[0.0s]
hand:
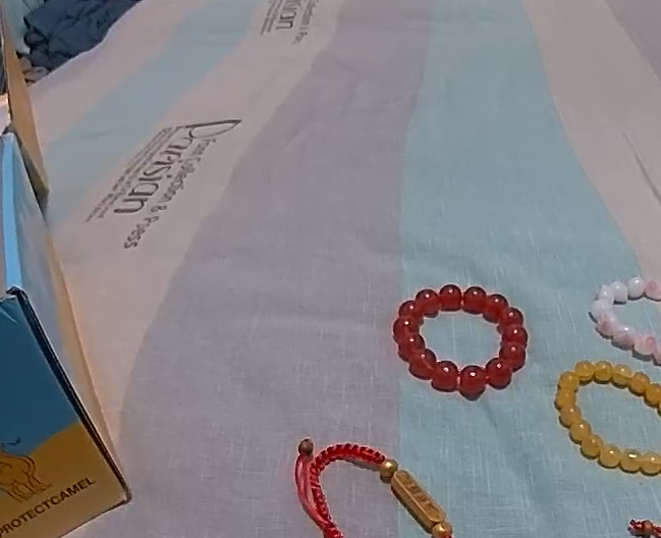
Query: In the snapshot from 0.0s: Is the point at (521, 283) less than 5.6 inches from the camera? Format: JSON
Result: {"result": false}
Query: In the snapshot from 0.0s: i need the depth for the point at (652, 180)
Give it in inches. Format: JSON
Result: {"result_in": 17.8}
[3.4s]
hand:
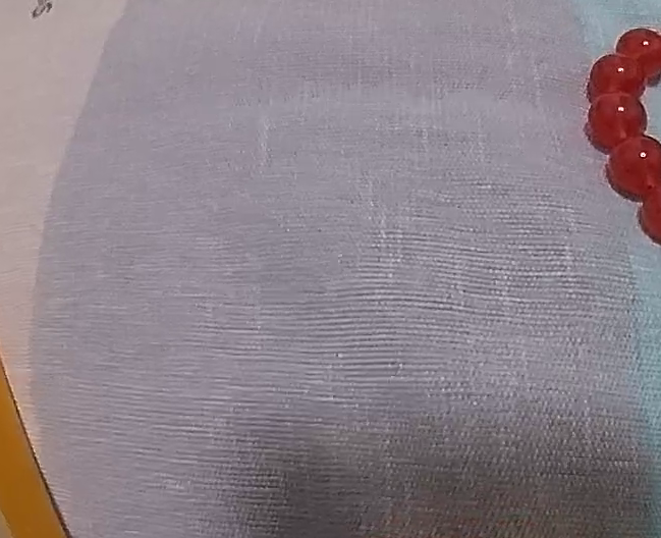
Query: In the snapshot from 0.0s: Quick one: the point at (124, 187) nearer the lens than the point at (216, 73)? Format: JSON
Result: {"result": true}
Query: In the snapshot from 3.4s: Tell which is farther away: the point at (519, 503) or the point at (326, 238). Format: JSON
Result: {"result": "point at (326, 238)"}
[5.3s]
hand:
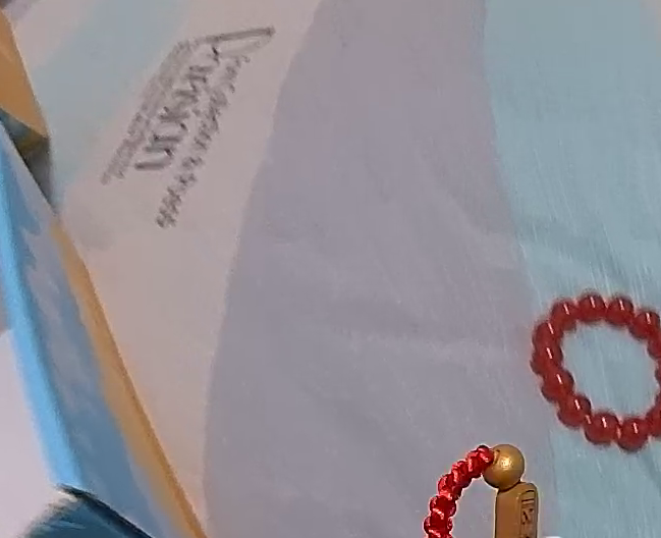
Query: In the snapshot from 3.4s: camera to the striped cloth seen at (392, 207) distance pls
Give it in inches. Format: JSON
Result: {"result_in": 5.6}
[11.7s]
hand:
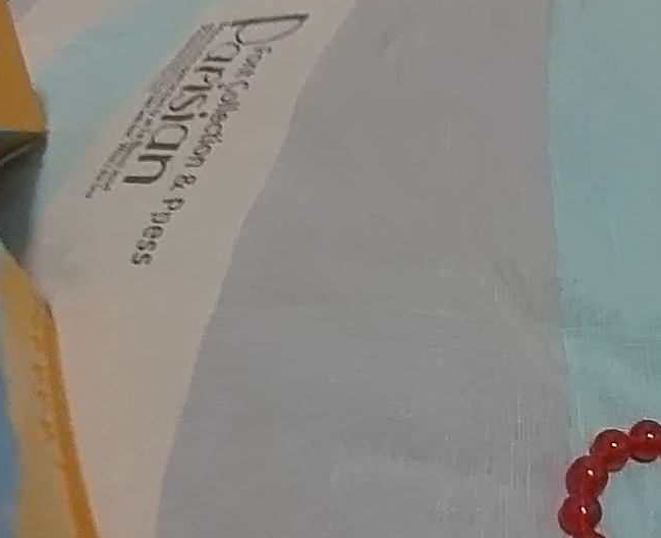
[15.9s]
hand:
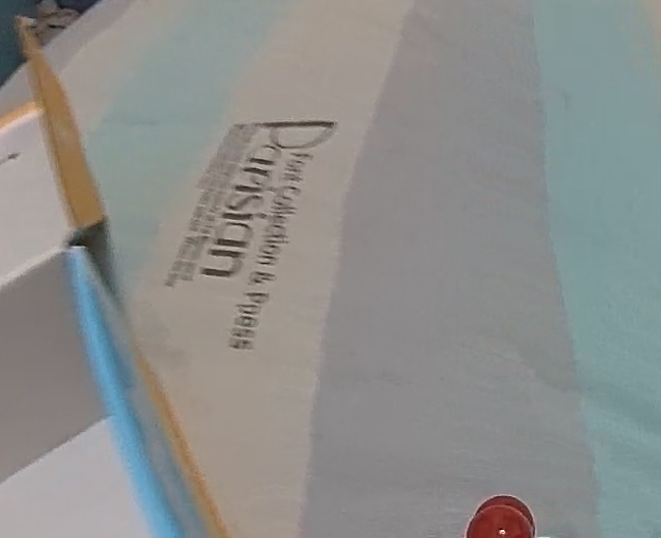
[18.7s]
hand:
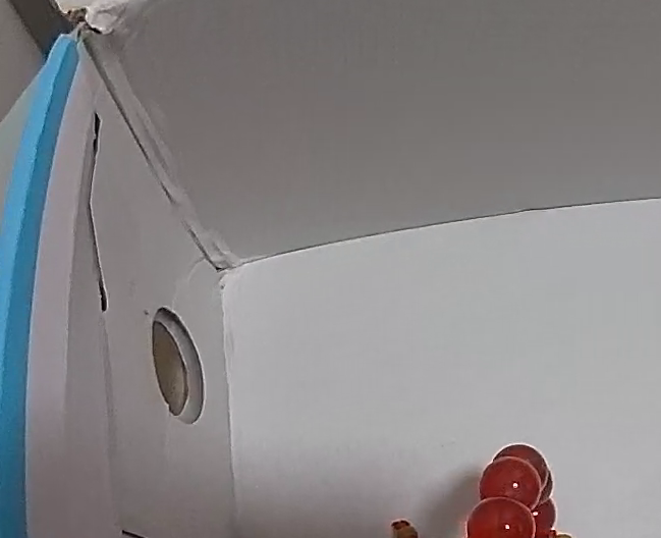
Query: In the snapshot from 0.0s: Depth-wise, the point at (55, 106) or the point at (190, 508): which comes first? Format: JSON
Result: {"result": "point at (190, 508)"}
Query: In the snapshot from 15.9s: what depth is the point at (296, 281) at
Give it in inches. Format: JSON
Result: {"result_in": 16.4}
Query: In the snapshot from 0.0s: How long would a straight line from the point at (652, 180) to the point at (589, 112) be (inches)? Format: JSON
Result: {"result_in": 6.4}
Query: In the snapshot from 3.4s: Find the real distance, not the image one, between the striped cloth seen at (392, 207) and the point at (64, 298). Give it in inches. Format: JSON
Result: {"result_in": 3.5}
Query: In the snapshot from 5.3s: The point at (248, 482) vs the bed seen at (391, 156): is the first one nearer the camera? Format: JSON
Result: {"result": true}
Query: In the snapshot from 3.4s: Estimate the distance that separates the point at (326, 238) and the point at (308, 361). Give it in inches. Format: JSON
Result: {"result_in": 1.1}
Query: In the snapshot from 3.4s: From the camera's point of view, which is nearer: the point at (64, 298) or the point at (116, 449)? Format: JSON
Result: {"result": "point at (116, 449)"}
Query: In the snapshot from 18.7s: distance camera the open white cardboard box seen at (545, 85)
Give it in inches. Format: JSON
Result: {"result_in": 6.9}
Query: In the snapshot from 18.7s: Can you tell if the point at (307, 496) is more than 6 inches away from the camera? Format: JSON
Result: {"result": true}
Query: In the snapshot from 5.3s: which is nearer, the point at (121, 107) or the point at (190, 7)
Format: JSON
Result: {"result": "point at (121, 107)"}
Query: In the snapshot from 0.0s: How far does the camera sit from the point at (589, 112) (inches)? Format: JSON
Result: {"result_in": 23.2}
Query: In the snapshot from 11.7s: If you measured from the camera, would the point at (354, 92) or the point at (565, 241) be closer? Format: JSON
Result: {"result": "point at (565, 241)"}
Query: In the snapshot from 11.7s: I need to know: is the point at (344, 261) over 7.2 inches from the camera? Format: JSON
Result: {"result": true}
